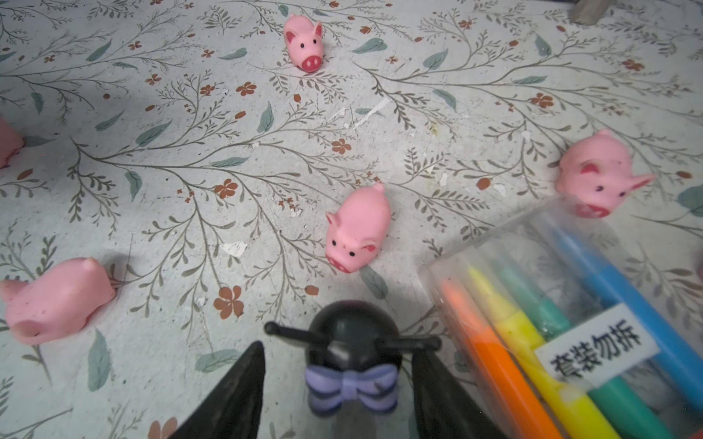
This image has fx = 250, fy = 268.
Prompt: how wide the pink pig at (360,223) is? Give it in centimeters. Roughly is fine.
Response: 4 centimeters

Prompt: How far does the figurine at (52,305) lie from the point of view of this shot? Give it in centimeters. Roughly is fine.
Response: 12 centimeters

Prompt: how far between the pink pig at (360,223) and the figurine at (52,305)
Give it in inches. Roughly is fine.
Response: 6 inches

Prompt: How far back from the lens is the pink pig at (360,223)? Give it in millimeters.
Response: 132 millimeters

